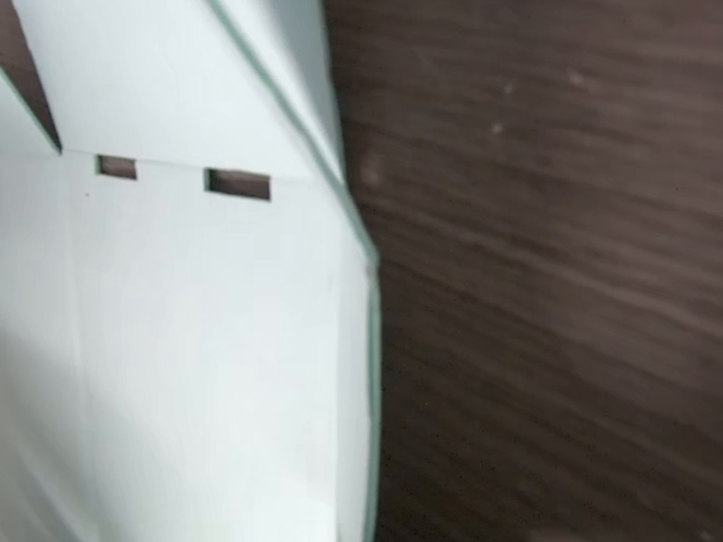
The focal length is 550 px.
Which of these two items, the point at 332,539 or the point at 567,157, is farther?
the point at 332,539

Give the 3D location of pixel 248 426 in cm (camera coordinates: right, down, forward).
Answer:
(-2.2, 2.8, 10.8)

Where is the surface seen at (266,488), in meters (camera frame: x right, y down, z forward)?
(-0.019, 0.040, 0.110)

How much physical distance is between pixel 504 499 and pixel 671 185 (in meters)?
0.051

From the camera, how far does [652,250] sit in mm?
69

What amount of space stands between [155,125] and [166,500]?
0.081 m

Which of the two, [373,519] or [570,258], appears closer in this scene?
[570,258]

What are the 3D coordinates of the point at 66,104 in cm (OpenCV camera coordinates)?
(-6.5, -3.4, 11.9)

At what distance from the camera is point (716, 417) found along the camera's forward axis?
69 mm

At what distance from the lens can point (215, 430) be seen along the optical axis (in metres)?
0.113

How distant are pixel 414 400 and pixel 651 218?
0.046 meters

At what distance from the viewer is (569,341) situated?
0.078 metres

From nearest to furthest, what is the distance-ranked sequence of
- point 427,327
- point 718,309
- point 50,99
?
point 718,309 → point 427,327 → point 50,99

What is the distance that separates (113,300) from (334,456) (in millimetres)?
62

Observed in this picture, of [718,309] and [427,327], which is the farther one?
[427,327]

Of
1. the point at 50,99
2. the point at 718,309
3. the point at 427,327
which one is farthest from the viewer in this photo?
the point at 50,99

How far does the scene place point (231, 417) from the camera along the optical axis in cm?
11.0

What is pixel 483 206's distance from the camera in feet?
0.266

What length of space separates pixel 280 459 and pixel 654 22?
0.090m

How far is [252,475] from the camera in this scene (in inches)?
4.36

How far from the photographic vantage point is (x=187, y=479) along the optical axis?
4.80 inches

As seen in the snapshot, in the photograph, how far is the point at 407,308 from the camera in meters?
0.092
